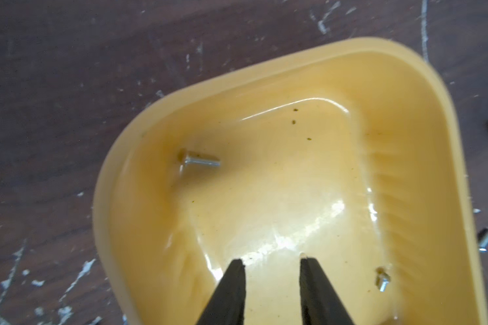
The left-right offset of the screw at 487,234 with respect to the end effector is eight inches to the right.
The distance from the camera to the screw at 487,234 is eight inches.
